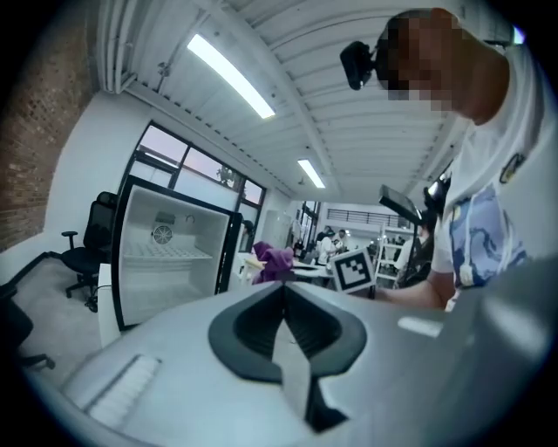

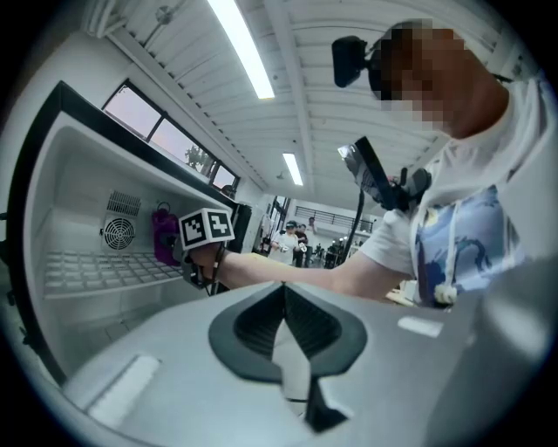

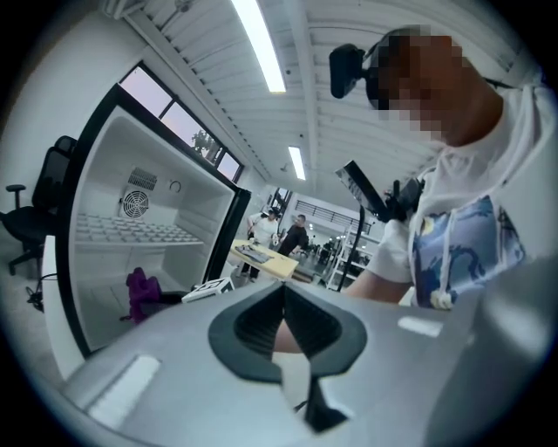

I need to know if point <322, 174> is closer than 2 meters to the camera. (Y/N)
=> N
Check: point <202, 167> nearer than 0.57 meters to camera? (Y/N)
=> Y
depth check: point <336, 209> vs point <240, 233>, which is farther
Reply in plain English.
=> Comparing how far point <336, 209> and point <240, 233> are from the camera, the farther is point <336, 209>.
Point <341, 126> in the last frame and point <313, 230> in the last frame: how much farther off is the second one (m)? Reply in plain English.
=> The distance from the camera to point <313, 230> in the last frame exceeds that to point <341, 126> in the last frame by 2.68 meters.
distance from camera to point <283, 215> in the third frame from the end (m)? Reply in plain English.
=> The camera sees point <283, 215> in the third frame from the end at a depth of 3.80 meters.
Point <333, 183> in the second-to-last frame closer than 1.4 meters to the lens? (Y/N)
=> N
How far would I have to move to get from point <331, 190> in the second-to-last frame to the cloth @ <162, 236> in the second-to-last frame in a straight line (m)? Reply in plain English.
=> The distance from point <331, 190> in the second-to-last frame to the cloth @ <162, 236> in the second-to-last frame is 3.76 meters.
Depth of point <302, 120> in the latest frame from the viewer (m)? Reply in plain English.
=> The z-distance from the camera to point <302, 120> in the latest frame is 1.71 meters.
